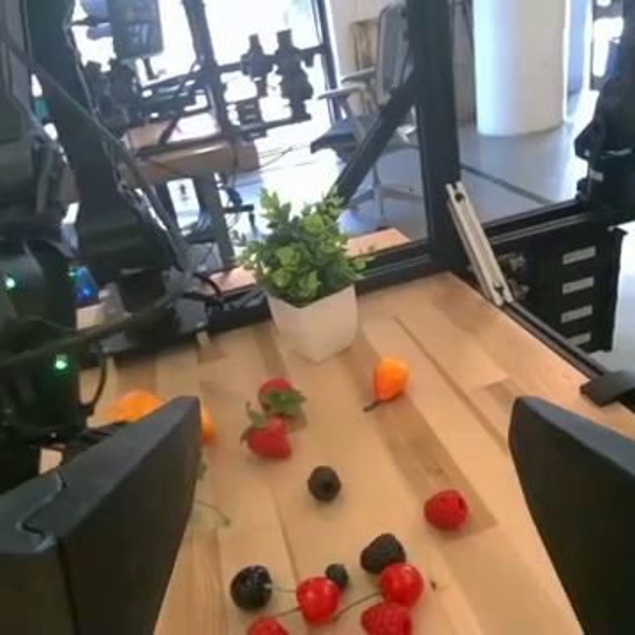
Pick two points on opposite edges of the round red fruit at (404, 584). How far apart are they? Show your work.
Real span ≈ 2.4 cm
Endpoints: (380, 584), (424, 584)
Span in pixels = 424 - 380 = 44 px
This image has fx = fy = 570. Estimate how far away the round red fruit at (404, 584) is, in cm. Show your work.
Distance from the camera = focal length * real span / span in pixels = 570 * 2.4 / 44 = 31.1 cm
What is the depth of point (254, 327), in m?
0.66
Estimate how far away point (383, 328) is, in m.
0.61
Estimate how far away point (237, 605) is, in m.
0.33
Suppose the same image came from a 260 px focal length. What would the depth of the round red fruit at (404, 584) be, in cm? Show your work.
Distance from the camera = focal length * real span / span in pixels = 260 * 2.4 / 44 = 14.2 cm
